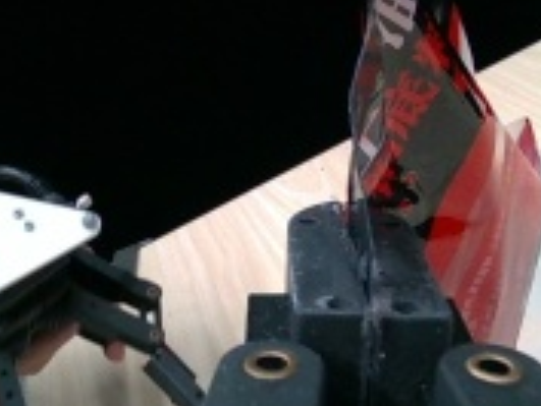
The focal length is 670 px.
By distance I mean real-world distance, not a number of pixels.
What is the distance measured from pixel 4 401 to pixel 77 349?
171mm

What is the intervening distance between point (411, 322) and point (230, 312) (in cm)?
36.2

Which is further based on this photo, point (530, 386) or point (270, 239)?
point (270, 239)

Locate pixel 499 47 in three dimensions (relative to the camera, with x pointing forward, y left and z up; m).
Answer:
(1.175, -0.407, 0.276)

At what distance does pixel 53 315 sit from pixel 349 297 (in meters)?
0.267

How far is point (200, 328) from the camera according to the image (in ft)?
1.414

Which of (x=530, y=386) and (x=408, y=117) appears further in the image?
(x=408, y=117)

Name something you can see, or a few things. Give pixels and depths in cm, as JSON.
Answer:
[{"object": "packet", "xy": [417, 117], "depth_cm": 10.2}]

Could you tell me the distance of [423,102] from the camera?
10.0 centimetres

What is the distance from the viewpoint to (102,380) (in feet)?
1.395

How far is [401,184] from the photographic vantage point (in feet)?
0.355

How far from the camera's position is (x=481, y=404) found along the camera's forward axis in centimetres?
6.3

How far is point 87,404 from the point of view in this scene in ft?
1.350

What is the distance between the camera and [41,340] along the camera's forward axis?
1.102 feet

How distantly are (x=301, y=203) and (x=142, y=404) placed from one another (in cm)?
18.9

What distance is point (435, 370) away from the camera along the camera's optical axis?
0.248ft

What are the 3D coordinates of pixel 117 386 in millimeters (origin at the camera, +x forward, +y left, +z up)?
(414, 95, -115)

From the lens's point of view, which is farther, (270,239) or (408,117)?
(270,239)
